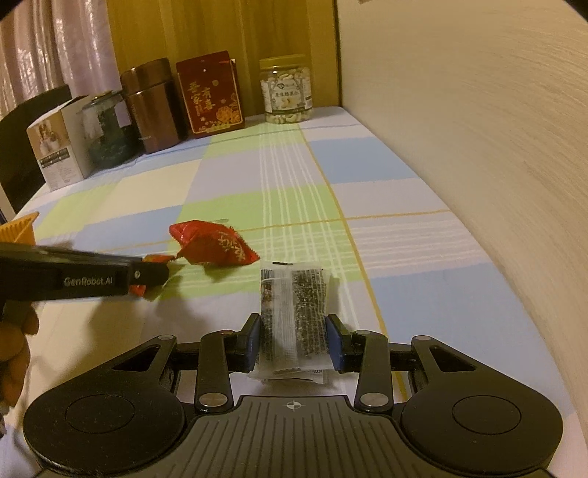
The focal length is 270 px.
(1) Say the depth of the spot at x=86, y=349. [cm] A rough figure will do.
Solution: 17 cm
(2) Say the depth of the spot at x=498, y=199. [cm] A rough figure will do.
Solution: 18 cm
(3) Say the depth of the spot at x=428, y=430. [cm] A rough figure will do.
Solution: 4 cm
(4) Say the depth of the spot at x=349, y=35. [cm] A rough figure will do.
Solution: 41 cm
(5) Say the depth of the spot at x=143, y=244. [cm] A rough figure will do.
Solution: 26 cm
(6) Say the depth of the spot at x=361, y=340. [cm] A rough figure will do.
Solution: 10 cm
